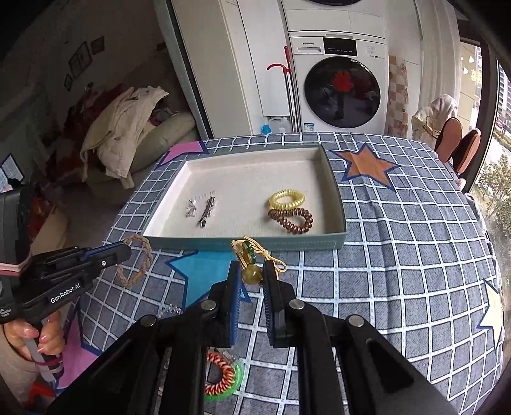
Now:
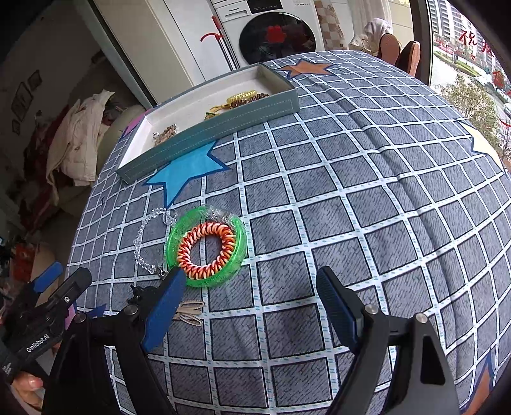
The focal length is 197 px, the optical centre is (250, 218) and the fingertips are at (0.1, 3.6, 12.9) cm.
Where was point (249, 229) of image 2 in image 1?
[247, 371]
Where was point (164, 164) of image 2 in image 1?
[191, 251]
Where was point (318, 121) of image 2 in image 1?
[352, 275]
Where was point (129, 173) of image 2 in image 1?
[155, 243]
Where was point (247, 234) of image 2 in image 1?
[244, 374]
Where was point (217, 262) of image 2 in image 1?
[216, 389]
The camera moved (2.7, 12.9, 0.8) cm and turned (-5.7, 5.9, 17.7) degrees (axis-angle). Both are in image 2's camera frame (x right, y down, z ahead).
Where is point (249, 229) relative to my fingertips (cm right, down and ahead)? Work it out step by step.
Match in image 1: (247, 371)
Lens distortion: too large to triangulate
Estimated depth: about 16.6 cm
Right of the camera = (x - centre x) * depth / focal length = (249 - 250) * 16.6 / 197 = -0.1 cm
Down from the camera = (y - centre y) * depth / focal length = (229 - 218) * 16.6 / 197 = 0.9 cm
Offset = (right, down, depth) - fingertips = (-0.1, 0.9, 16.6) - (0.1, 3.6, 12.9) = (-0.2, -2.7, 3.7) cm
Would closing now pinch that exact spot? no
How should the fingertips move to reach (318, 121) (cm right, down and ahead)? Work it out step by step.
Match in image 1: (352, 275)
Lens distortion: too large to triangulate
Estimated depth: about 21.2 cm
Right of the camera: about 8.5 cm
Down from the camera: about -11.9 cm
Offset = (right, down, depth) - fingertips = (8.5, -11.9, 21.2) - (0.1, 3.6, 12.9) = (8.4, -15.5, 8.3) cm
Would closing now pinch that exact spot? no
